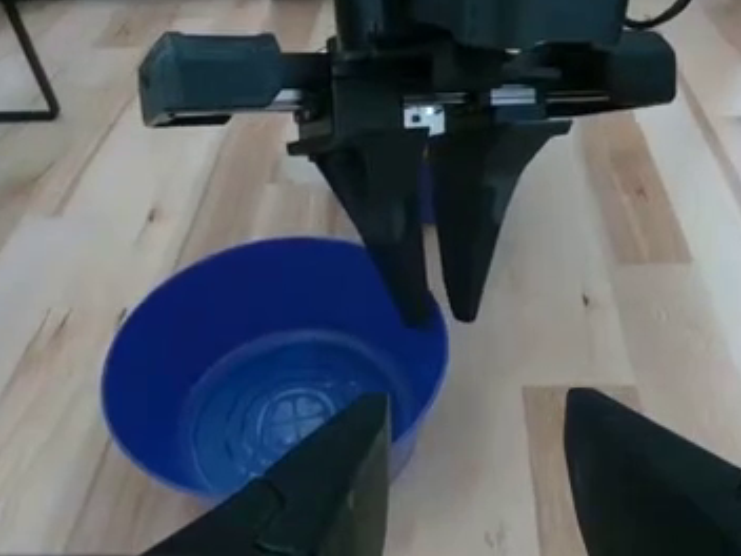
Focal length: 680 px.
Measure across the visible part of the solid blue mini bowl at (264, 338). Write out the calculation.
Physical size ≈ 11.6 cm
Opposite edges: (103, 387), (447, 342)
Size in pixels = √((447 - 103)² + (387 - 342)²) = 347 px
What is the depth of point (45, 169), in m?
0.409
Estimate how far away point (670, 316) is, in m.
0.305
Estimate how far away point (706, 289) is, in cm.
31.6
